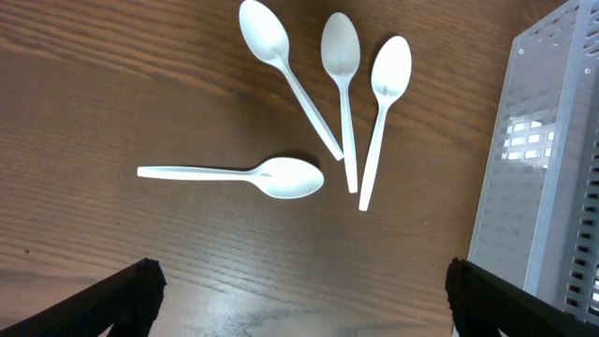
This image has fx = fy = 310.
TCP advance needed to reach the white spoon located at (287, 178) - 7.0 inches.
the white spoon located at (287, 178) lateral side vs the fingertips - Left.
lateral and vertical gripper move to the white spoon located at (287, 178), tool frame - 0.5 inches left, 2.3 inches down.
